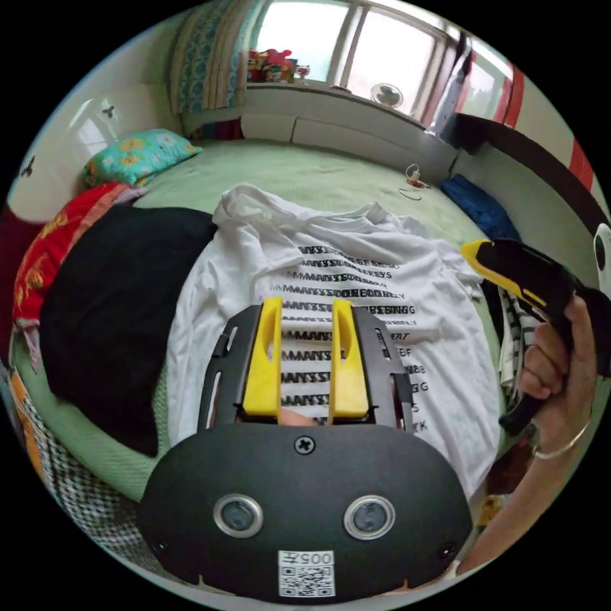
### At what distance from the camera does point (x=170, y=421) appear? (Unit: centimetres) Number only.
13

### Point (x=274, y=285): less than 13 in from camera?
yes

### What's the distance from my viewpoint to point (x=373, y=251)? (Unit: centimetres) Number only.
28

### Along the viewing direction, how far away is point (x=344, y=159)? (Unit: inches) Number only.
29

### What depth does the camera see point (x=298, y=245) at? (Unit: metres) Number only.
0.26

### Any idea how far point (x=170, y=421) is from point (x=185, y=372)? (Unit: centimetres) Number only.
6

